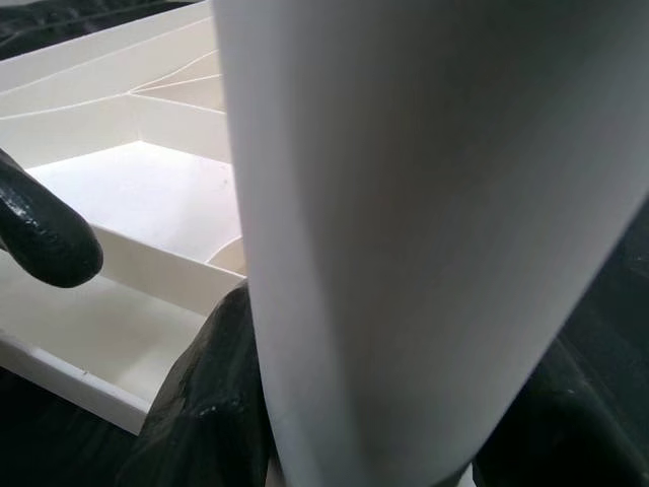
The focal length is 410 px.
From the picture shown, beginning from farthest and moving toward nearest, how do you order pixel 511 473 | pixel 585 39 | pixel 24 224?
1. pixel 24 224
2. pixel 511 473
3. pixel 585 39

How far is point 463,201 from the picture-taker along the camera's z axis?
0.156ft

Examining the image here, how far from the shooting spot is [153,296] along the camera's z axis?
0.588 feet

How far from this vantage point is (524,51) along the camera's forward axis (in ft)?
0.132

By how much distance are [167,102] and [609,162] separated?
0.272 m

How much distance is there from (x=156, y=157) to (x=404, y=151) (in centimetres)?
25.2

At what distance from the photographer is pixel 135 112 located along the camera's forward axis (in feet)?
0.905

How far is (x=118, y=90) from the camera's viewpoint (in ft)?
1.036

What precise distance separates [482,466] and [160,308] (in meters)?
0.148

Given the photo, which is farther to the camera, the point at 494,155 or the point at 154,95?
the point at 154,95

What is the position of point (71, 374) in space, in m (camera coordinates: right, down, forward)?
(-0.080, 0.044, 0.129)

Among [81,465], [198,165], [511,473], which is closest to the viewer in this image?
[511,473]

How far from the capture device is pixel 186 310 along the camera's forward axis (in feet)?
0.586

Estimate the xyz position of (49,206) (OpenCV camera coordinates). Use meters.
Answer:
(-0.067, -0.007, 0.099)

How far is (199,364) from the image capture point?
0.204ft

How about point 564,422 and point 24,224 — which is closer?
point 564,422

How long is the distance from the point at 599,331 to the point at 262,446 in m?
0.172

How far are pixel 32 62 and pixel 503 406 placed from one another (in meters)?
0.372

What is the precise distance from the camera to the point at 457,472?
0.204 feet

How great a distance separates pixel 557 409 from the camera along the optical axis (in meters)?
0.057

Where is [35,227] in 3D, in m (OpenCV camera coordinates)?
(-0.067, -0.002, 0.096)

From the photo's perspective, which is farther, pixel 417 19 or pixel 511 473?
pixel 511 473
